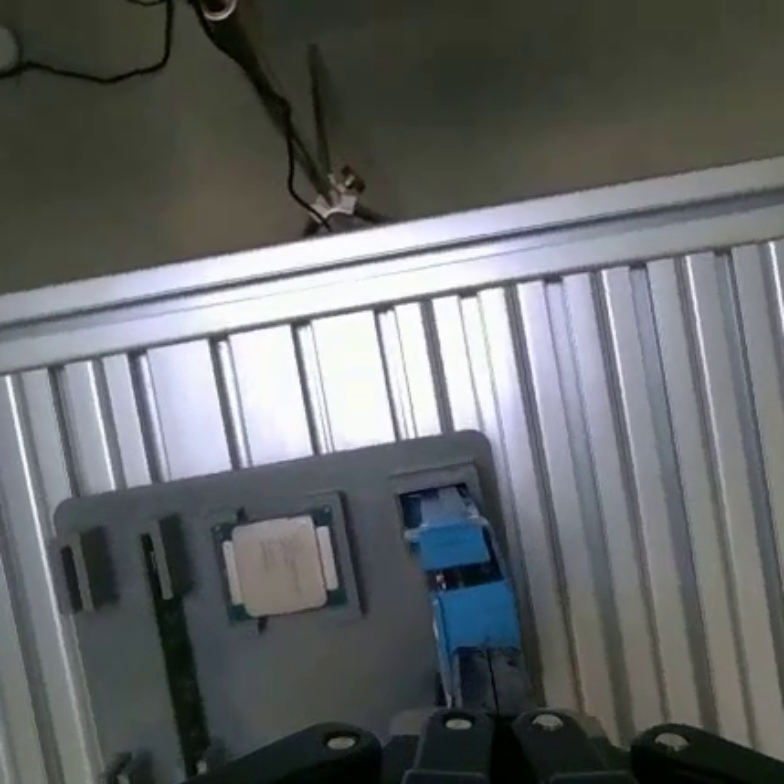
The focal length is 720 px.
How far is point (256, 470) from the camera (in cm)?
33.2
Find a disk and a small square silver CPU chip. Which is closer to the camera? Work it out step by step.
Disk: pixel (463, 582), depth: about 18.2 cm
Small square silver CPU chip: pixel (282, 561), depth: about 31.7 cm
Compare the depths: 18.2 < 31.7
Closer to the camera: disk
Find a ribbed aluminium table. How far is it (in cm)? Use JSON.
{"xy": [726, 476], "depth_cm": 33.6}
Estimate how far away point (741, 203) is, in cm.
33.4
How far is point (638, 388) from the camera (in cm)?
33.5
